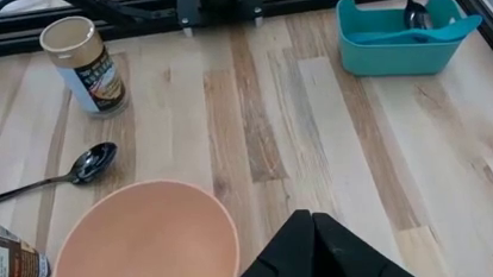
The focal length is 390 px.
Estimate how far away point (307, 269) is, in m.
0.070
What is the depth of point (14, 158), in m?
0.461
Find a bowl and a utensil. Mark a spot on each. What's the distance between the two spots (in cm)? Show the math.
Bowl: pixel (150, 247), depth ≈ 37.3 cm
Utensil: pixel (89, 165), depth ≈ 42.8 cm
Difference in the image plane ≈ 11.6 cm
Depth difference = 42.8 - 37.3 = 5.5 cm
Total distance = sqrt(difference in the image plane^2 + depth difference^2) = sqrt(11.6^2 + 5.5^2) = 12.8 cm
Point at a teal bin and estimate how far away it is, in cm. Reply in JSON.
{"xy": [386, 49], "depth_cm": 46.6}
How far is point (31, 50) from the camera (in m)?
0.569
